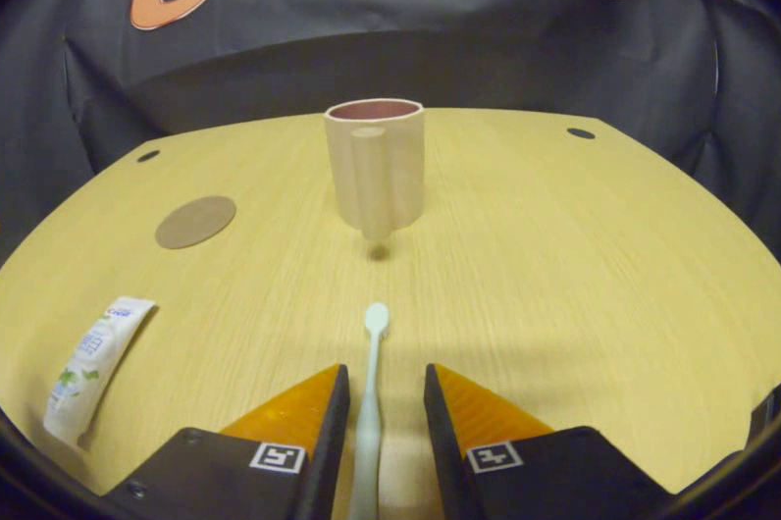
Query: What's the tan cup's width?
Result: About 68 mm.
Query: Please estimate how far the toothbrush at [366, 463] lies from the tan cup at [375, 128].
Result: roughly 206 mm
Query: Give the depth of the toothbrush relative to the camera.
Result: Roughly 102 mm from the viewpoint.
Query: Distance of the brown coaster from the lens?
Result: Approximately 272 mm.
